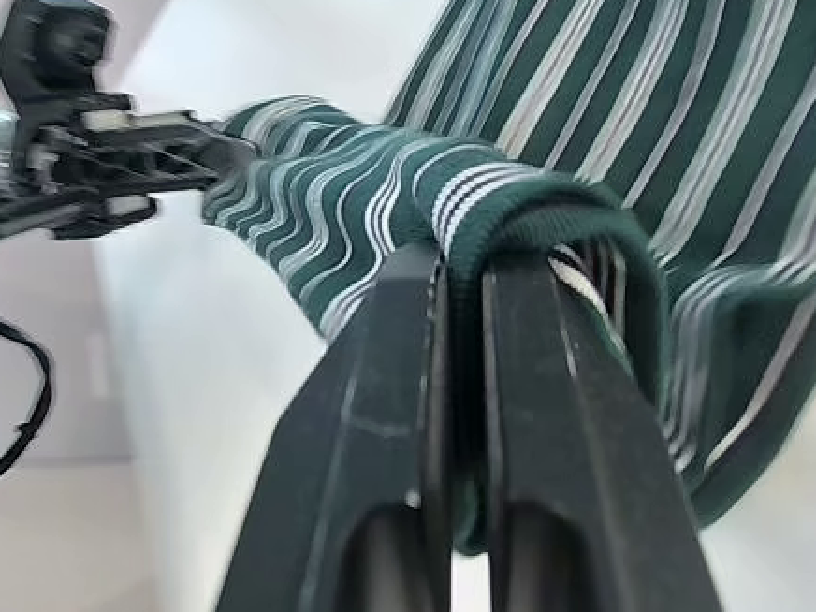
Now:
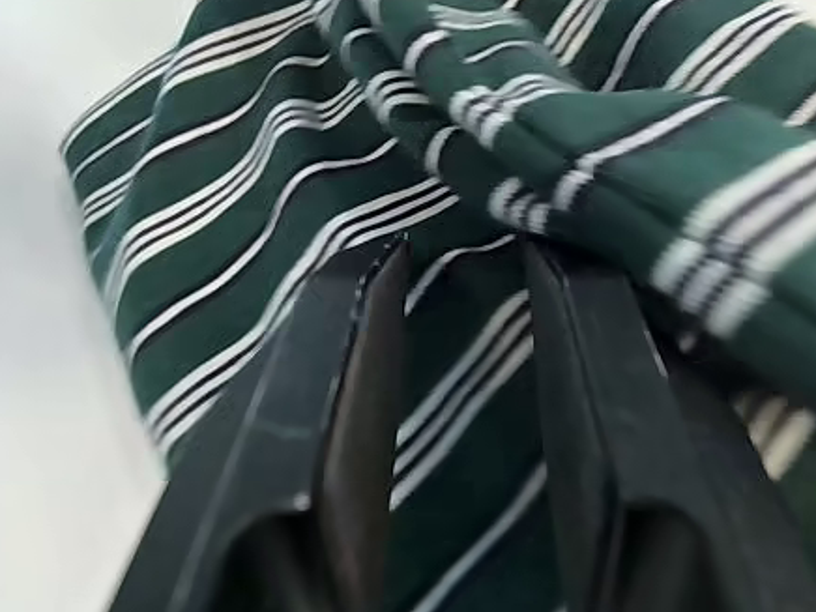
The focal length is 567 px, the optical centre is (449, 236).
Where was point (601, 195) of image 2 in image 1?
moved
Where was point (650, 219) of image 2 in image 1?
moved
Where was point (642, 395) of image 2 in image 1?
on the gripper
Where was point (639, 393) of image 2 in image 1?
on the gripper
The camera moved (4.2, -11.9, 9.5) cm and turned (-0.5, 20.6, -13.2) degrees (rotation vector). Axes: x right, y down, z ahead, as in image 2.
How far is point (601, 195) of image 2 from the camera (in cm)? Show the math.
Same point in image 1: it moved, so can't triangulate
Depth ~ 7.4 cm
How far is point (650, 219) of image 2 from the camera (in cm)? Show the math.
Same point in image 1: it moved, so can't triangulate
Depth ~ 7.1 cm
